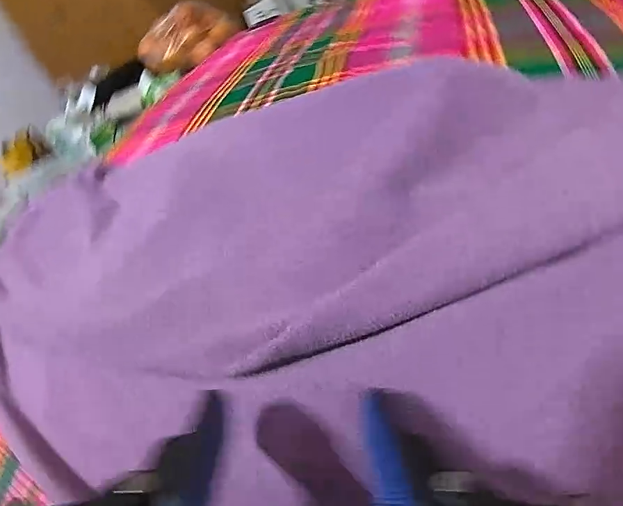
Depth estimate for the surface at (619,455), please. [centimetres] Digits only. 8.5
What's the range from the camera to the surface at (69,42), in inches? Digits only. 57.3
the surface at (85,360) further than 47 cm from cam no
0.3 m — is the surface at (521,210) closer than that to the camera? yes
